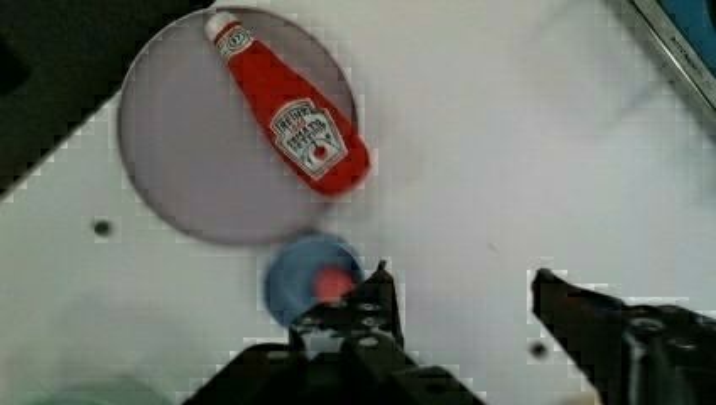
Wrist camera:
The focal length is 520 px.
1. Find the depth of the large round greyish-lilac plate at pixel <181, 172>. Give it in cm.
The camera is 52.5 centimeters from the large round greyish-lilac plate at pixel <181, 172>.
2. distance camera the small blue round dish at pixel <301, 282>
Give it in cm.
51.8 centimeters, roughly.
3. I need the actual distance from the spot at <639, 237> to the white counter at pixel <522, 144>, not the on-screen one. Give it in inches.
Just about 6.2 inches.
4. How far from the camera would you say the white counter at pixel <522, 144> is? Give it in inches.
Around 21.8 inches.
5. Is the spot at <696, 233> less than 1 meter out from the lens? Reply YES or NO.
YES.
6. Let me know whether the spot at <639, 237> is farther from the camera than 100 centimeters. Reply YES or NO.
NO.
